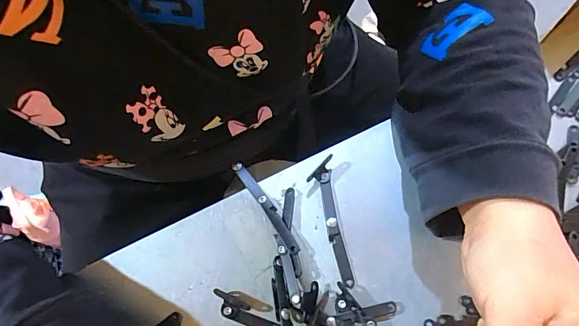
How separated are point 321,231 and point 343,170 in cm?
5.2

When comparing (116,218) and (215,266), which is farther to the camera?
(116,218)

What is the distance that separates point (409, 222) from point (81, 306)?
0.237 metres

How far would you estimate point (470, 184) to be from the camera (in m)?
0.238

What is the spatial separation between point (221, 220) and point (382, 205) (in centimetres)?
12.9

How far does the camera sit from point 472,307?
0.293 meters

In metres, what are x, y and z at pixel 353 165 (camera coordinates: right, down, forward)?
(0.052, 0.002, 0.321)

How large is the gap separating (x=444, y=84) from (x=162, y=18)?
0.649 ft

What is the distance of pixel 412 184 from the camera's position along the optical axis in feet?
1.044

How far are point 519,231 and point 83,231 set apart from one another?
0.449m

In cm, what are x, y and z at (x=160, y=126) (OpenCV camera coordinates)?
(-10.4, -2.9, 31.7)

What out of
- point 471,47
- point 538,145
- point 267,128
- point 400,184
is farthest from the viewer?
point 267,128

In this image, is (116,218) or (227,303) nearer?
(227,303)

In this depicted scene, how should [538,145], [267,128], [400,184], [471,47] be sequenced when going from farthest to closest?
[267,128] → [400,184] → [471,47] → [538,145]

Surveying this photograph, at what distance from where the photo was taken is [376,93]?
52.6 cm

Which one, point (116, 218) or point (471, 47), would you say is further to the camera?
point (116, 218)

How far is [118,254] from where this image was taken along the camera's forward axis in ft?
0.973

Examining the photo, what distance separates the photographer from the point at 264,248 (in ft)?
0.991

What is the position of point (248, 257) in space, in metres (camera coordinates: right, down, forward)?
(-0.032, 0.072, 0.300)

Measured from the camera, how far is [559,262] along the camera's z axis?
0.640 ft

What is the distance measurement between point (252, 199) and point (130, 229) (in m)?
0.213

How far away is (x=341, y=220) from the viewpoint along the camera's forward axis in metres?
0.309

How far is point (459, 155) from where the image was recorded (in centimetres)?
25.0
